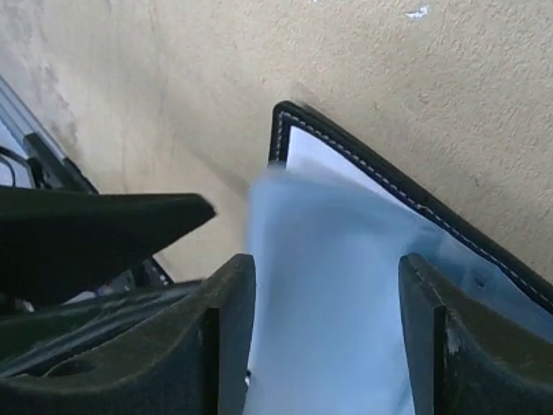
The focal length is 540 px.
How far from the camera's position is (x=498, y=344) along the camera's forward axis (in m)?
0.081

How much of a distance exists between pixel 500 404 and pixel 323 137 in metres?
0.109

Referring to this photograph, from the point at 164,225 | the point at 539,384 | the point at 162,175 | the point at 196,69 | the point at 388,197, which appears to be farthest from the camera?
the point at 162,175

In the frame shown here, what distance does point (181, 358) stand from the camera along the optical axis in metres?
0.080

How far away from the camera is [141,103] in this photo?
0.280m

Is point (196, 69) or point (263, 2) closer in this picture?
point (263, 2)

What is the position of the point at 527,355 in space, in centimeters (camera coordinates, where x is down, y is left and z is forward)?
(2.2, -3.6, 7.5)

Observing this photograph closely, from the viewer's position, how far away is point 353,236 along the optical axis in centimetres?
15.6

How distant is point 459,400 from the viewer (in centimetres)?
8.0

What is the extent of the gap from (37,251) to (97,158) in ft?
0.689

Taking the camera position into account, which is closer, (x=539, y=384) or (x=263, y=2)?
(x=539, y=384)

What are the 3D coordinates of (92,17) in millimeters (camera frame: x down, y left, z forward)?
(-98, 94, 285)

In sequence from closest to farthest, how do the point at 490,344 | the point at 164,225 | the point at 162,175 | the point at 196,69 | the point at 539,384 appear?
the point at 539,384
the point at 490,344
the point at 164,225
the point at 196,69
the point at 162,175

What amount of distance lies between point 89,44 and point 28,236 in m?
0.162

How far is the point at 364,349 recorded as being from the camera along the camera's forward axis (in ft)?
0.572

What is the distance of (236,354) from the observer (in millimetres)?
120

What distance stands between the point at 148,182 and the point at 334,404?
18.3cm

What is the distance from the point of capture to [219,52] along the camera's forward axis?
0.199 metres

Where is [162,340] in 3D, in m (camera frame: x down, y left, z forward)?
(0.021, 0.018, 0.088)

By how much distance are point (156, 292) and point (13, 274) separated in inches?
2.22

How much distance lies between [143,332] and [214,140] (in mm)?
148

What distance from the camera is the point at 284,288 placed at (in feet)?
0.573

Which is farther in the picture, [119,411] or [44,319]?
[44,319]
